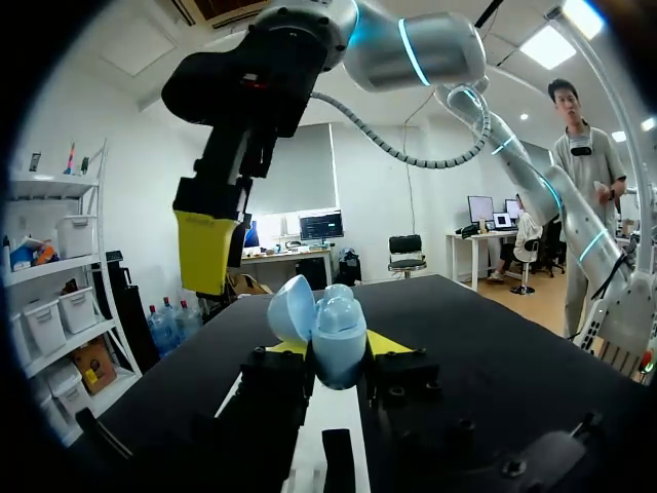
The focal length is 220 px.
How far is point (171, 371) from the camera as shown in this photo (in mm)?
233

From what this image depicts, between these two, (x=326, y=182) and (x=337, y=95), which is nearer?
(x=337, y=95)

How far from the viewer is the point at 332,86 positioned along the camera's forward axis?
186.6 centimetres

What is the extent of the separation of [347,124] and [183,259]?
321.8 centimetres

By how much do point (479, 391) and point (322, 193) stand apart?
283.4 centimetres

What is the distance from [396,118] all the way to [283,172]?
1802 millimetres

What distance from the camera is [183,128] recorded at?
193.1 centimetres

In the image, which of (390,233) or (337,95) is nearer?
(337,95)

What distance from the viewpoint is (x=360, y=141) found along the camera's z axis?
2751 millimetres

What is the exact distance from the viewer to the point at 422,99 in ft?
6.794

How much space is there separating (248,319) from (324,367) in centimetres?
44.6

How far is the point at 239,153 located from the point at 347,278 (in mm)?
2414

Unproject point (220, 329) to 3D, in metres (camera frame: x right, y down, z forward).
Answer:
(-0.268, 0.177, 0.413)

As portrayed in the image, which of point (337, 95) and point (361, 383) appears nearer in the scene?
point (361, 383)

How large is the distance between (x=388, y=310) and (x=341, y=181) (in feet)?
8.380

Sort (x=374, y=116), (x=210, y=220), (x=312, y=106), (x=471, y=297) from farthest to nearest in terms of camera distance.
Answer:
(x=374, y=116), (x=312, y=106), (x=471, y=297), (x=210, y=220)

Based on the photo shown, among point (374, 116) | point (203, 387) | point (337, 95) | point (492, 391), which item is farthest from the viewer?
point (374, 116)

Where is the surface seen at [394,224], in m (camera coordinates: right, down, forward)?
(0.751, -0.353, 2.824)

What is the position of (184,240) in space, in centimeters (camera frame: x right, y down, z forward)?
(-6.1, -0.4, 7.0)

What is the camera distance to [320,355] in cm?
8.6

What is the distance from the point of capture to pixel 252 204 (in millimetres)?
2834

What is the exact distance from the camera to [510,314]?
0.308 meters

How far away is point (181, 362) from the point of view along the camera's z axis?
0.264 metres
